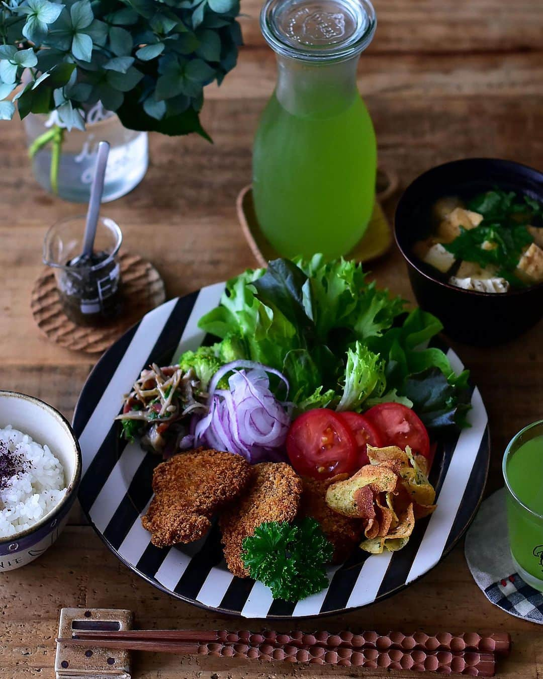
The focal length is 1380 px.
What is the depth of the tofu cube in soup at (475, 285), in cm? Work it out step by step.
Opposite edges: (451, 284), (509, 284)
Physical size ≈ 3.6 cm
Apparent size = 509 - 451 = 58 px
Depth = focal length · physical size / apparent size = 1380 · 3.6 / 58 = 85.7 cm
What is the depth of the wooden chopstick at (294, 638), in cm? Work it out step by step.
Opposite edges: (73, 641), (510, 641)
Physical size ≈ 24.0 cm
Apparent size = 510 - 73 = 437 px
Depth = focal length · physical size / apparent size = 1380 · 24.0 / 437 = 75.8 cm
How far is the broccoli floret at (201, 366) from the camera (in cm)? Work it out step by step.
Opposite edges: (182, 354), (211, 380)
Physical size ≈ 2.3 cm
Apparent size = √((211 - 182)² + (380 - 354)²) = 39 px
Depth = focal length · physical size / apparent size = 1380 · 2.3 / 39 = 81.4 cm
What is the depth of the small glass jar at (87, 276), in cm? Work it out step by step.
Opposite edges: (82, 217), (82, 323)
Physical size ≈ 6.8 cm
Apparent size = 323 - 217 = 106 px
Depth = focal length · physical size / apparent size = 1380 · 6.8 / 106 = 88.5 cm
